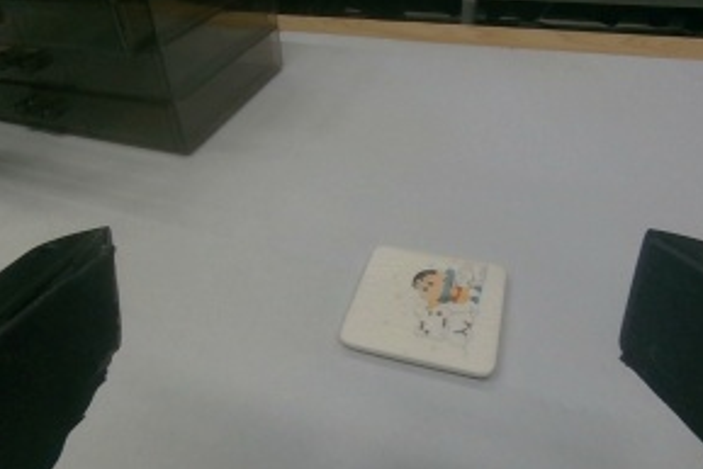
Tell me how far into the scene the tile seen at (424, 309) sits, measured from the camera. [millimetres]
211 mm.
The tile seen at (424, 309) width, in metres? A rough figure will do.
0.06 m.
